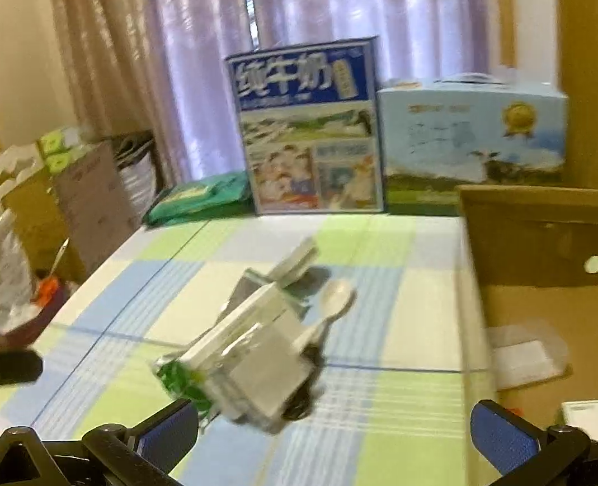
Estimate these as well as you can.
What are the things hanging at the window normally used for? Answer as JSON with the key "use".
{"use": "blocking light and giving privacy"}
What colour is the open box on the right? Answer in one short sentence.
The open box is brown.
Can you measure the carton seen at 246,330 to the white plastic spoon seen at 330,307, in cm? Leave out the unit.
13.4
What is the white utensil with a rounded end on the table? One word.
Spoon
